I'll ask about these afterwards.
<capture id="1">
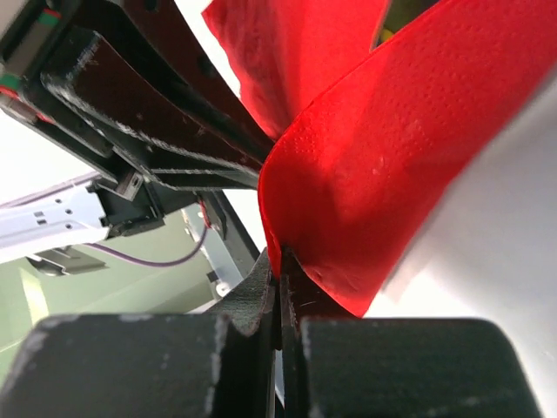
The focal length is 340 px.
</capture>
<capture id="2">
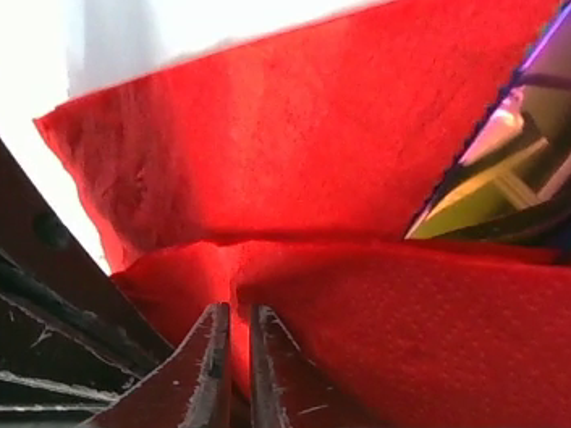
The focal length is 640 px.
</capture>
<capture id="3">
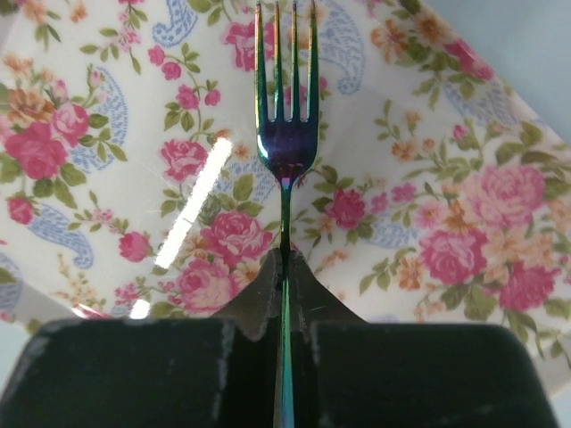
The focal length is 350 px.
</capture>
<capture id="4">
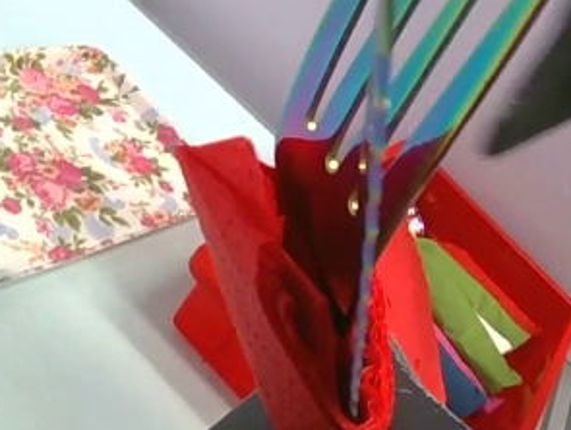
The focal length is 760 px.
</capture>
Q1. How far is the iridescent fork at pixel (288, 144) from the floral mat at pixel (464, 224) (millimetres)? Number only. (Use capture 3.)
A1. 87

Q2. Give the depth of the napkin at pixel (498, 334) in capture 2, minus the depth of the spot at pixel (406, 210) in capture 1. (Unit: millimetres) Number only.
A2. -32

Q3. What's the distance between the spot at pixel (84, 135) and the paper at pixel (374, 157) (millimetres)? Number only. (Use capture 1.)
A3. 120

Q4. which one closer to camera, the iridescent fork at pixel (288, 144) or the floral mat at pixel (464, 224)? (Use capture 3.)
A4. iridescent fork

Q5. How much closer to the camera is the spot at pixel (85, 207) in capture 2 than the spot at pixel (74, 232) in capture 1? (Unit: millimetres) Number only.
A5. 199

